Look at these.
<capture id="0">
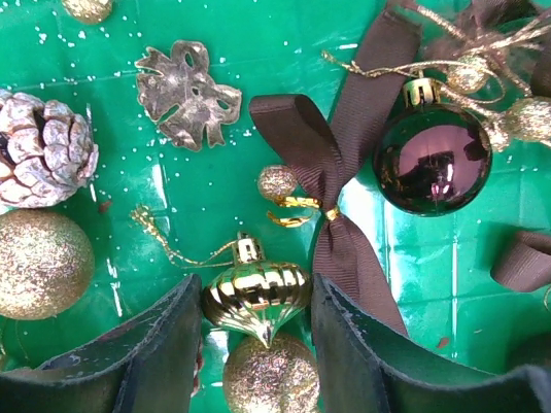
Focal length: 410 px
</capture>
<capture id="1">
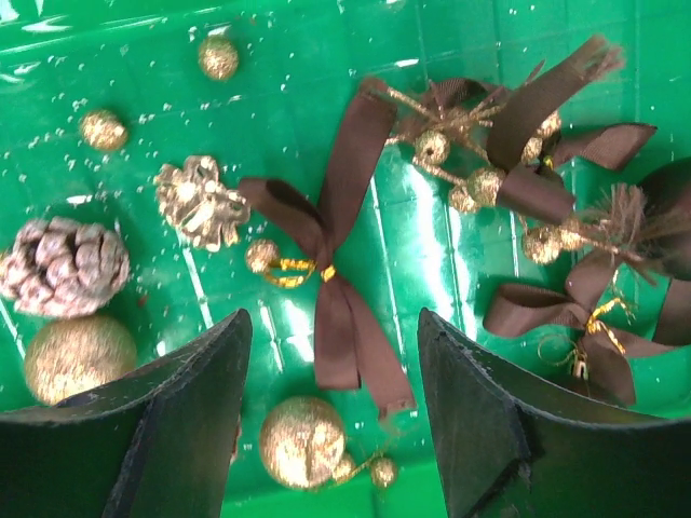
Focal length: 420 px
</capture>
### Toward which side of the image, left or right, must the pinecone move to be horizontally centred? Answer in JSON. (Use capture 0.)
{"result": "right"}

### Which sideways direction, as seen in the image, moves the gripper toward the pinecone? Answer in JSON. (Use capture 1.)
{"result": "left"}

